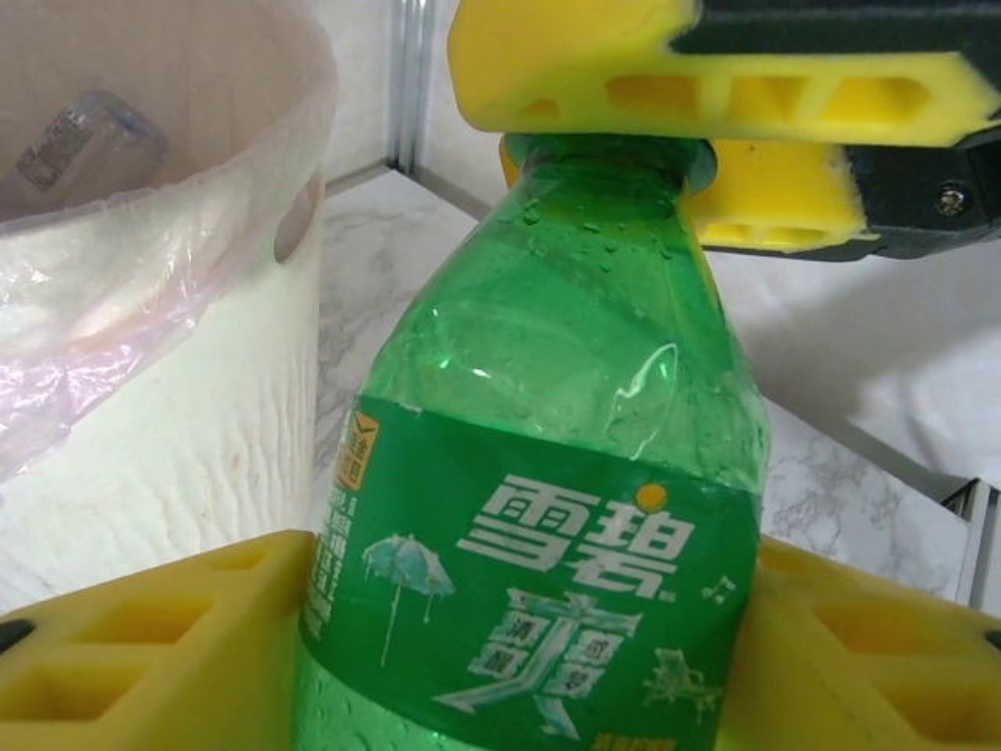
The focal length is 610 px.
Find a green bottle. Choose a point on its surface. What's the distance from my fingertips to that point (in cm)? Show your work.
Where the fingertips would meet: pixel (504, 563), depth ≈ 9.5 cm
Green bottle: pixel (534, 567), depth ≈ 6.6 cm
Forward = object depth − fingertip depth = 6.6 − 9.5 = -2.9 cm
Right of the fingertips ≈ 0.3 cm
Down from the fingertips ≈ -0.9 cm
Total distance = √(forward² + right² + down²) = √((-2.9)² + 0.3² + (-0.9)²) = 3.1 cm
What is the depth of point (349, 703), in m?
0.071
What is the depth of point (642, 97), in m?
0.071
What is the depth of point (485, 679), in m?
0.066
